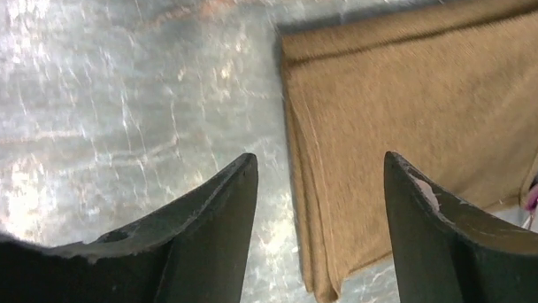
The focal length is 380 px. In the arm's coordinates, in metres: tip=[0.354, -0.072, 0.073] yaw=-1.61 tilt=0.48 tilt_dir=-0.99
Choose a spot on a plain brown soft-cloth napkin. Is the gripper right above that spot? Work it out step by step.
Plain brown soft-cloth napkin: pixel (441, 83)
Where the gripper would land: (270, 82)
Error right in the image: about 0.107 m
Error up in the image: about -0.022 m
Image right, in the arm's axes = (cos(yaw), sin(yaw)) = (cos(-1.61), sin(-1.61)) = (-0.039, -0.999)
Image up, in the arm's axes = (-sin(yaw), cos(yaw)) = (0.999, -0.039)
Move = error right * image right + error up * image up = 0.107 * (-0.039, -0.999) + (-0.022) * (0.999, -0.039) = (-0.026, -0.106) m
New position = tip + move = (0.354, -0.072) + (-0.026, -0.106) = (0.328, -0.178) m
Distance to move = sqrt((-0.026)^2 + (-0.106)^2) = 0.109 m
Lined up (within 0.02 m)? 0.109 >= 0.02, so no
